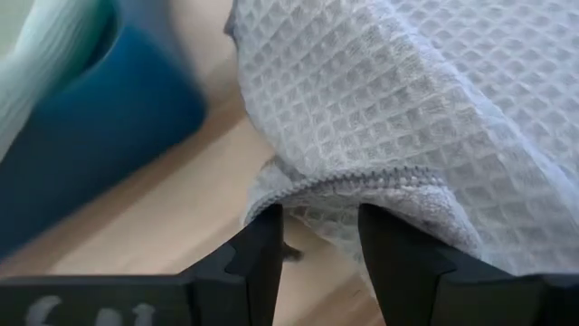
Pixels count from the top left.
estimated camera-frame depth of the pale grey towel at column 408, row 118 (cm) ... 10
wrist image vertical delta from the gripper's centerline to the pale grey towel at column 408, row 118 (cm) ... up: 4
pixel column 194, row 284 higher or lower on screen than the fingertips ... lower
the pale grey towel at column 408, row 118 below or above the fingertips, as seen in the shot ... above
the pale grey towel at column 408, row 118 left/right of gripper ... right
